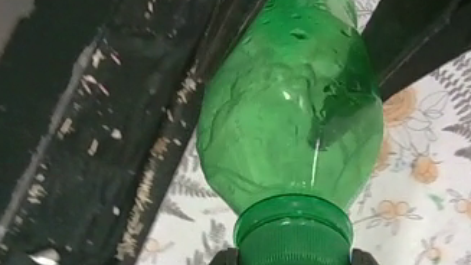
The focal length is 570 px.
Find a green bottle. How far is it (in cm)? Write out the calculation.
Pixel: (291, 117)
Endpoints: (199, 121), (376, 158)
Apparent size = sqrt((376 - 199)^2 + (158 - 121)^2) = 181 px
True size ≈ 5.6 cm
Distance = focal length * true size / apparent size = 570 * 5.6 / 181 = 17.6 cm
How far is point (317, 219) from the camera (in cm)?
14.5
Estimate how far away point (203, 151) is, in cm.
17.3
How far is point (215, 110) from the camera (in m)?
0.173
